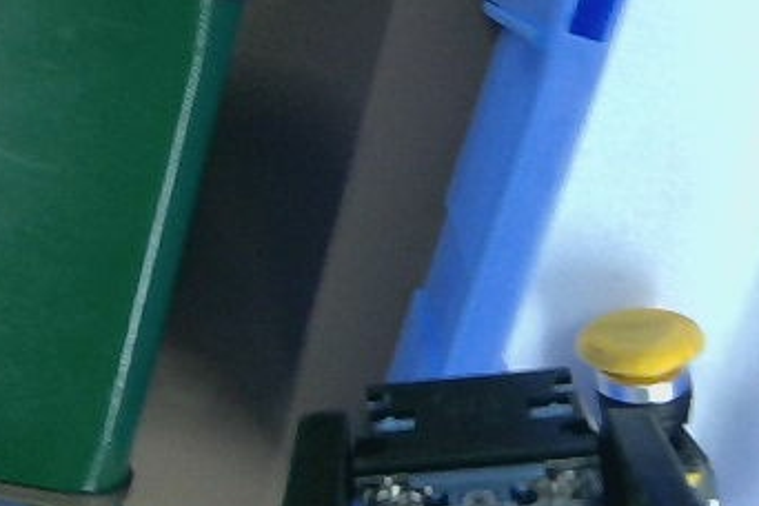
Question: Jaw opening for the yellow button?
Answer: 4 cm

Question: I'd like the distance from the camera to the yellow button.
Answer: 31 cm

